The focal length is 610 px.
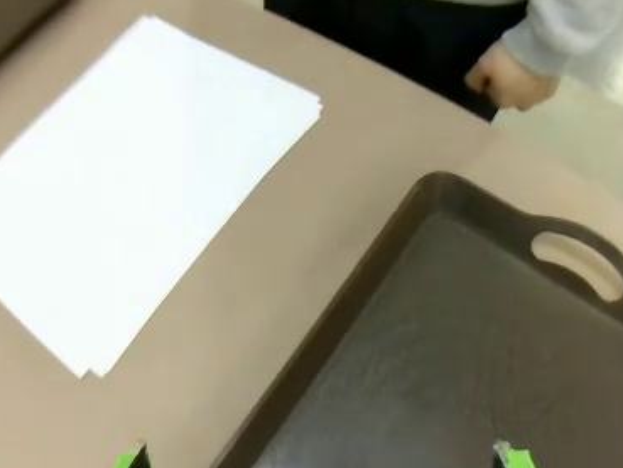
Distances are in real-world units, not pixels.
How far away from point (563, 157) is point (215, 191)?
4.570ft

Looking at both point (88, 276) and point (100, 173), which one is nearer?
point (88, 276)

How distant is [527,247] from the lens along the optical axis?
1.504 feet

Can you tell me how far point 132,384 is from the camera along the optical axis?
42.4cm

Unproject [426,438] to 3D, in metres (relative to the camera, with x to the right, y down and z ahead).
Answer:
(0.080, 0.141, 0.402)

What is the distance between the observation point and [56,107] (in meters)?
0.537

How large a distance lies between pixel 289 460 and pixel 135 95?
13.78 inches

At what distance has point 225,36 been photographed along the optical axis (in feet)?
1.871

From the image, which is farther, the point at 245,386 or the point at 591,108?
the point at 591,108

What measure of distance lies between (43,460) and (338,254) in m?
0.275

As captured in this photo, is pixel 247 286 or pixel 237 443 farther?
pixel 247 286

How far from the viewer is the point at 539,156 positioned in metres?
0.511

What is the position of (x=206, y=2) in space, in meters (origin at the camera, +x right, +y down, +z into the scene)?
(-0.108, -0.240, 0.593)

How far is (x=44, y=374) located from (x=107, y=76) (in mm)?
285

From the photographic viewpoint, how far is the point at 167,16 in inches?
23.08

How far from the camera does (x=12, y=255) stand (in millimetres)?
469

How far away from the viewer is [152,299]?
45.2cm

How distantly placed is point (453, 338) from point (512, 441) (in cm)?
8.7

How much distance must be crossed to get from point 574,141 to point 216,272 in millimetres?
1487

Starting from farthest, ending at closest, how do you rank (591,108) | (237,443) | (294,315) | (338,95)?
(591,108) > (338,95) > (294,315) > (237,443)

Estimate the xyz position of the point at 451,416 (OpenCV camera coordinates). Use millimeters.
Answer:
(99, 128, 409)

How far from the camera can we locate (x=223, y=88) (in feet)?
1.774

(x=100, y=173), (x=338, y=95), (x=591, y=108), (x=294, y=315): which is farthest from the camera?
(x=591, y=108)
